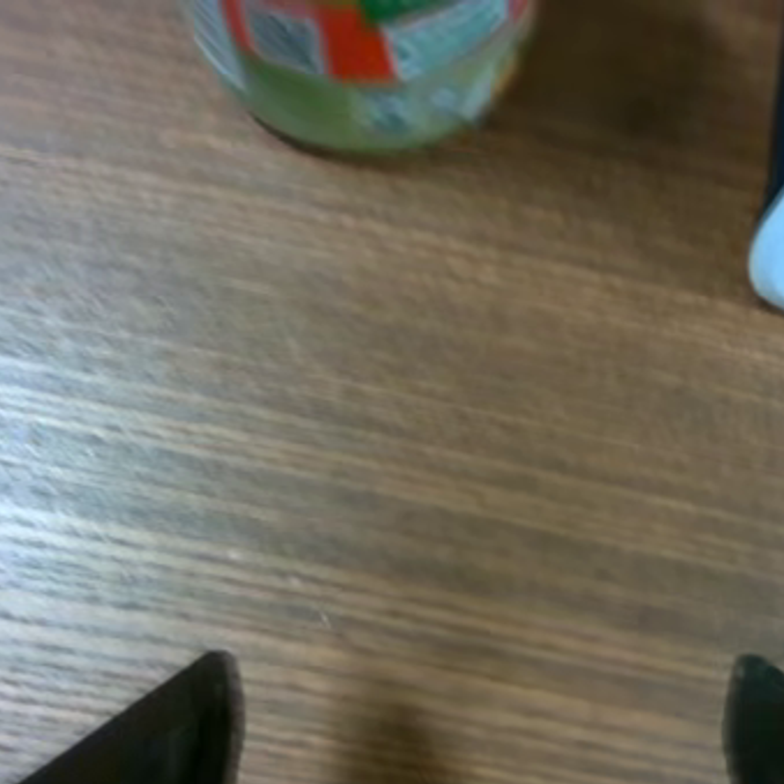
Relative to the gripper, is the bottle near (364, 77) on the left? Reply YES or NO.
YES.
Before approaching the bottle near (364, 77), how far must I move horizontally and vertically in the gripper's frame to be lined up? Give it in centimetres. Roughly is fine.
left by 2, then up by 7
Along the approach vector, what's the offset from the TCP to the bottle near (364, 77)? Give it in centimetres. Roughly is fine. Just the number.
6
